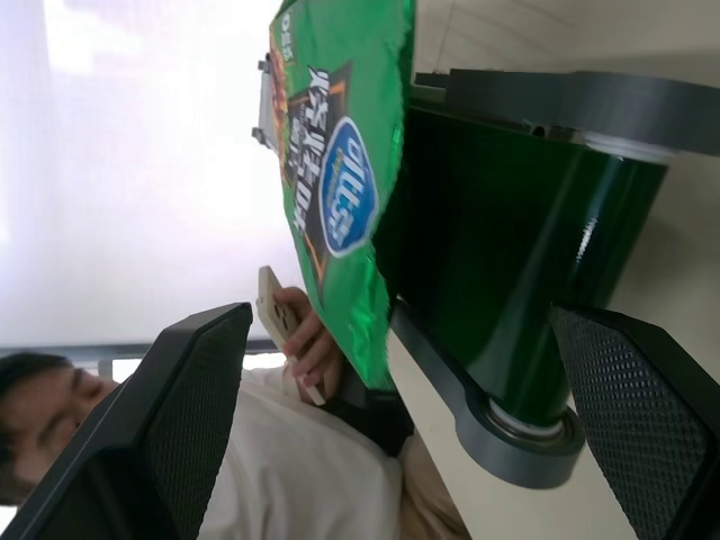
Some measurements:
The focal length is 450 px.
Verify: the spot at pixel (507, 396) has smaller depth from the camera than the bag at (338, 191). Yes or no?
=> yes
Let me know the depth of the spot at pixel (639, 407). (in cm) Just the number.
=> 7.0
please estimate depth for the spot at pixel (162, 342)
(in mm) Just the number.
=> 75
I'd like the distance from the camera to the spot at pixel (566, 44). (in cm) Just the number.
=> 20.0
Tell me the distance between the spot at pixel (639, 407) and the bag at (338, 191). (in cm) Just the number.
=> 10.3
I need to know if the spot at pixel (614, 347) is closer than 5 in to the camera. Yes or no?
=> yes
